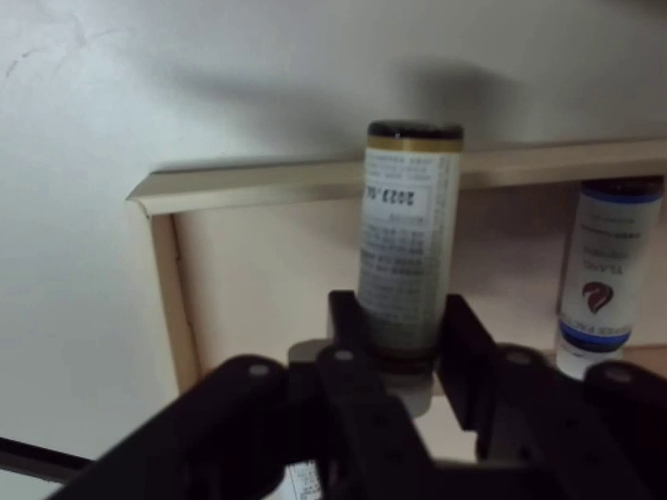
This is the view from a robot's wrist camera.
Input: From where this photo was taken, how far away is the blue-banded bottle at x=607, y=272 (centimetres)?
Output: It's about 20.3 cm away.
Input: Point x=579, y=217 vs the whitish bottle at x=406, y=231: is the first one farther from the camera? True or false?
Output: True
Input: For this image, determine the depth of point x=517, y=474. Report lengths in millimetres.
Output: It's 96 mm away.
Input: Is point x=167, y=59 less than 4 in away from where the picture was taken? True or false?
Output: False
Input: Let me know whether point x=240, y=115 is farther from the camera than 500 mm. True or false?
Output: False
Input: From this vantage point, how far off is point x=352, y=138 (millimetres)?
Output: Its depth is about 205 mm.
